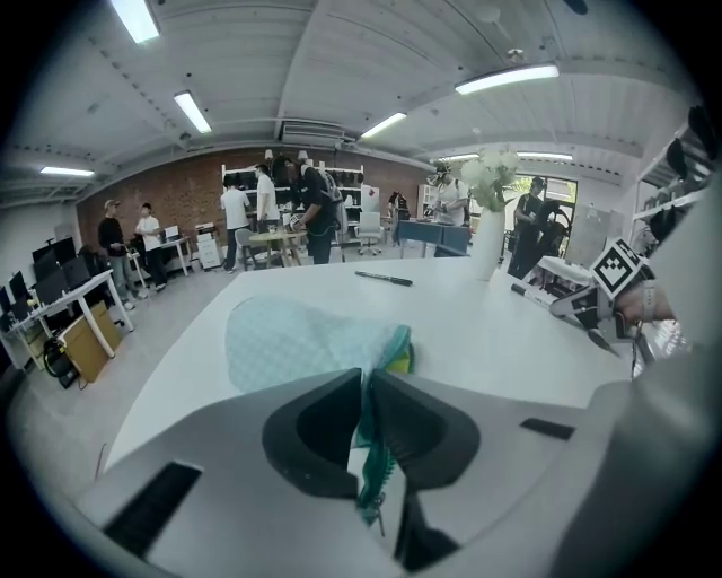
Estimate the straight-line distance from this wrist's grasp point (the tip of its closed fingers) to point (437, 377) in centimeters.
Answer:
9.8

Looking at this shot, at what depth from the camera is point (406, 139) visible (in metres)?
3.457

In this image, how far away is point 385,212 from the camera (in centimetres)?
463.2

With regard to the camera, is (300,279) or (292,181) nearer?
(300,279)

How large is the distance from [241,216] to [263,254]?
136.9 centimetres

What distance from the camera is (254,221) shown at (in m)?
2.960

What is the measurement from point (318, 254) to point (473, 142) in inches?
179.02

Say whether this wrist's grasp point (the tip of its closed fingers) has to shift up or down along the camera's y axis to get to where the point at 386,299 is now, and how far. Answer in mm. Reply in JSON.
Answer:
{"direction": "up", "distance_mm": 32}

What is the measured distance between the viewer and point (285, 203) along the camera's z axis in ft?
10.415

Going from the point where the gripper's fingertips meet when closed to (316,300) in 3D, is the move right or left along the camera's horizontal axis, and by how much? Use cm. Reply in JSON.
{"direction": "left", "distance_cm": 9.8}

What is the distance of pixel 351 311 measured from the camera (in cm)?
27.9

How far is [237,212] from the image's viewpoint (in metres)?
2.354

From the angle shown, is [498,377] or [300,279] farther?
[300,279]

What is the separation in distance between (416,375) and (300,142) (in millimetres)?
4790

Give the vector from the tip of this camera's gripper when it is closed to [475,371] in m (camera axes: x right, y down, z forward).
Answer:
(0.119, 0.043, 0.055)

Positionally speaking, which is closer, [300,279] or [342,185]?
[300,279]

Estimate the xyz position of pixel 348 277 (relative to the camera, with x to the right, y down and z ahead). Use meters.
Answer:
(-0.042, -0.026, 0.414)

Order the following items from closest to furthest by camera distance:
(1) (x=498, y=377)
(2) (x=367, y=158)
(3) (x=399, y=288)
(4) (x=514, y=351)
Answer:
1. (1) (x=498, y=377)
2. (4) (x=514, y=351)
3. (3) (x=399, y=288)
4. (2) (x=367, y=158)

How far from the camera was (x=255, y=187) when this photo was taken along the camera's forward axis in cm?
275.4

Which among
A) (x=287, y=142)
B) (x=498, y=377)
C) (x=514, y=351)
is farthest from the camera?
(x=287, y=142)

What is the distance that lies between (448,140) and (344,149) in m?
2.590

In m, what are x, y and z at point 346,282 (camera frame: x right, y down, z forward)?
(-0.041, -0.012, 0.383)

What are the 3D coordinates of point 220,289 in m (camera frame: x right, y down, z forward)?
(-2.105, 0.023, 2.053)

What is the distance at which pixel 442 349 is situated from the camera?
20.0 cm

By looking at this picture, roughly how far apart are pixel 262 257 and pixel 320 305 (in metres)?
1.851

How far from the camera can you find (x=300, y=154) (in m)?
2.929

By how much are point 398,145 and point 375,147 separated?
668 mm
